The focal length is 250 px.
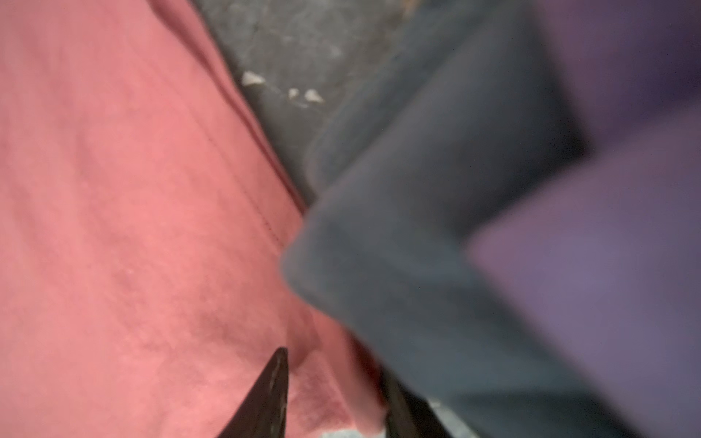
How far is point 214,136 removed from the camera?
9.6cm

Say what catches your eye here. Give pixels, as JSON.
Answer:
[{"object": "grey-blue t-shirt", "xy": [398, 285]}]

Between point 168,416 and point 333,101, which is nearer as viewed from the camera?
point 333,101

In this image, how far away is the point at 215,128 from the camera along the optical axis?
0.095 metres

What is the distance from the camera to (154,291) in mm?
109

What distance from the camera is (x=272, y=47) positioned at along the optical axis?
89mm

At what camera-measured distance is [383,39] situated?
8.2 cm

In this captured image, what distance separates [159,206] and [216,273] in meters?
0.036

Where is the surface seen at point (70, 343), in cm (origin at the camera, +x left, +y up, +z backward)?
(13.0, -5.7, -12.0)

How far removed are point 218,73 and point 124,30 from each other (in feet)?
0.140

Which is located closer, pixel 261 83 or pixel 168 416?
pixel 261 83

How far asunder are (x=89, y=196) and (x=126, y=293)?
0.043 metres

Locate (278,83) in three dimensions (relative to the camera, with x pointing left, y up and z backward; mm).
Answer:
(21, 47, -90)

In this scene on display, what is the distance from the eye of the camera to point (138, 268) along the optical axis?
10.8 centimetres

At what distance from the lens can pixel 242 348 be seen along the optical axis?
10.5 centimetres

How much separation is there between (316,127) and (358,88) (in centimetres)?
1.9

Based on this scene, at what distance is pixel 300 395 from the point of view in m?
0.098
